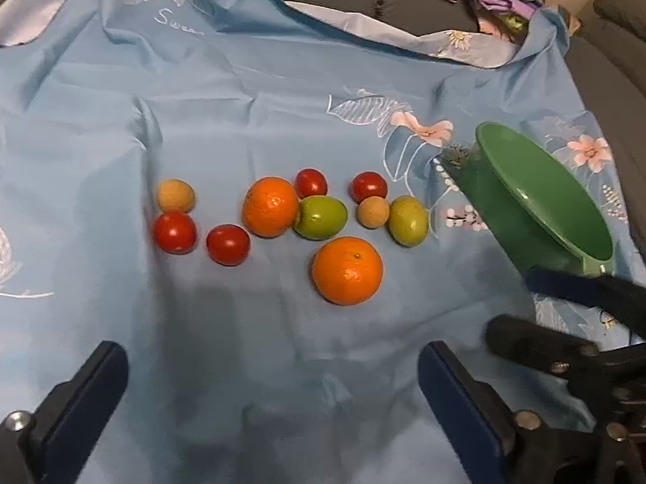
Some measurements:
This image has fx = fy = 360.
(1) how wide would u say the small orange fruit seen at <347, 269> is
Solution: 0.046 metres
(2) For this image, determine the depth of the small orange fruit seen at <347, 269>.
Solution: 0.217 metres
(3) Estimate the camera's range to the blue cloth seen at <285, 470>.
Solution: 0.143 metres
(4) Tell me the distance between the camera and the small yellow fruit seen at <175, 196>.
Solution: 0.243 metres
